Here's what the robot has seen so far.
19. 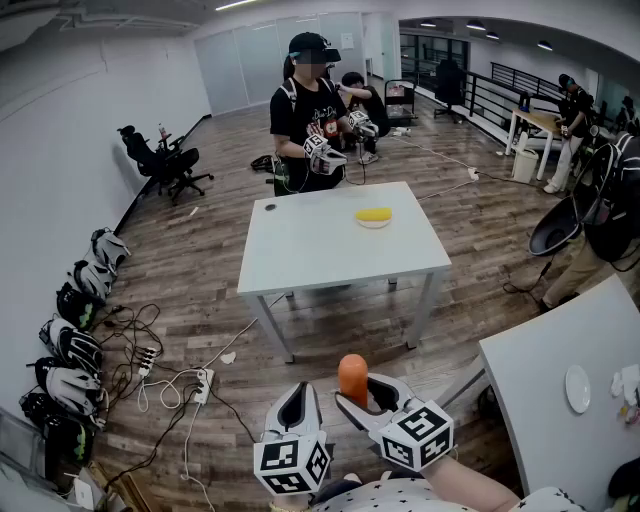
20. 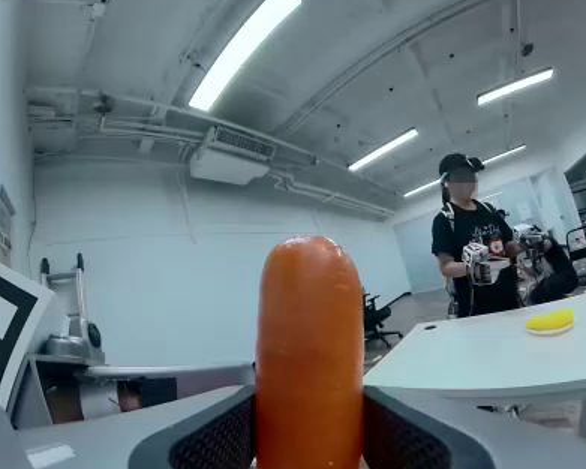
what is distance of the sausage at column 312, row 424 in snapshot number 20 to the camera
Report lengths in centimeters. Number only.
7
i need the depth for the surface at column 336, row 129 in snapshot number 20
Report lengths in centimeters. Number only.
337
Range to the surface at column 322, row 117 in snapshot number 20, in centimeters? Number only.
305
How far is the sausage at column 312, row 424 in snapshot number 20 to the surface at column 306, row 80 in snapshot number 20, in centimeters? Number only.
292
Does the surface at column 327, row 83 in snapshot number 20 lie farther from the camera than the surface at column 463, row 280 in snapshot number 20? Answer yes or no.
yes
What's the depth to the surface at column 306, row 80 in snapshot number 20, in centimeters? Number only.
236
